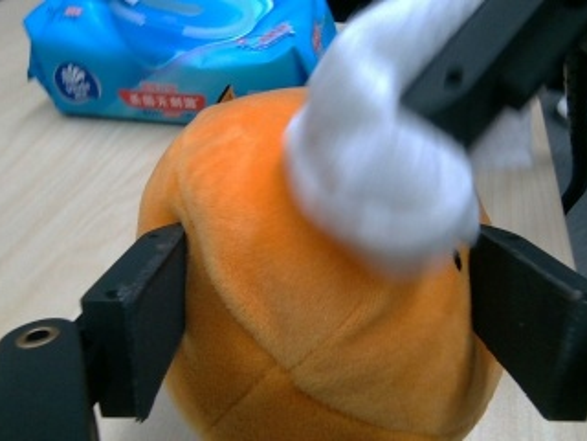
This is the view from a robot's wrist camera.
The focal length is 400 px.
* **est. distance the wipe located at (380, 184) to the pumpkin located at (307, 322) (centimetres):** 2.8
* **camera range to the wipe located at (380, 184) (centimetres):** 6.2
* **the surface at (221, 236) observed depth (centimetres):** 7.6
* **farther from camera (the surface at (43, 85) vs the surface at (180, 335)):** surface at (43, 85)
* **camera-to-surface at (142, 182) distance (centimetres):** 25.0
